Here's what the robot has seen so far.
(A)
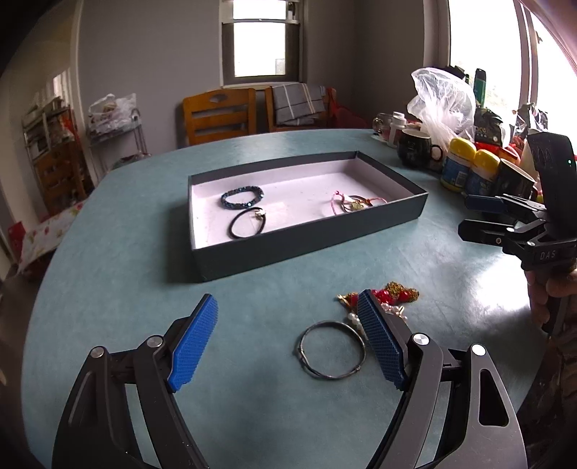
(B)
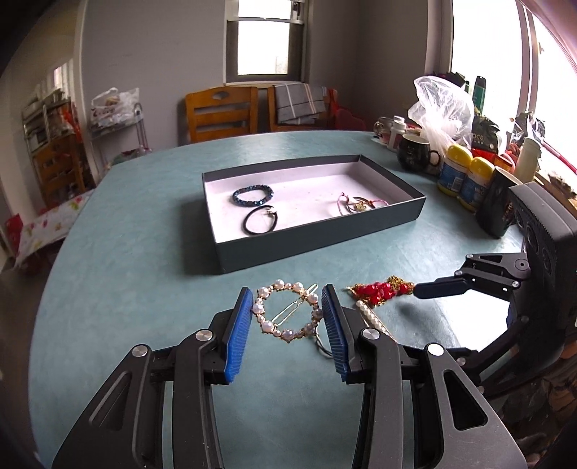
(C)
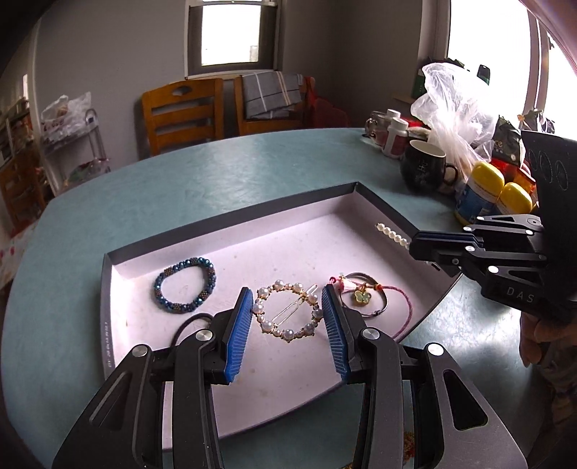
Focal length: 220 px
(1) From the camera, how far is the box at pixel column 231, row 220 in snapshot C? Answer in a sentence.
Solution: The range from the camera to the box at pixel column 231, row 220 in snapshot C is 21.0 cm.
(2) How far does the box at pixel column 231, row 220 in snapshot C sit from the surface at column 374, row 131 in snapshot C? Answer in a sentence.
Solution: The actual distance between the surface at column 374, row 131 in snapshot C and the box at pixel column 231, row 220 in snapshot C is close to 45.3 cm.
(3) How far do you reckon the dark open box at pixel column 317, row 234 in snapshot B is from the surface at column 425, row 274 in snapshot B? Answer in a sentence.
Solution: Taking depth into account, the dark open box at pixel column 317, row 234 in snapshot B and the surface at column 425, row 274 in snapshot B are 13.8 cm apart.
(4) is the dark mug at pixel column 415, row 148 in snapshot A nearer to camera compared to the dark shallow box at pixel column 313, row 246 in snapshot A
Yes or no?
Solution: no
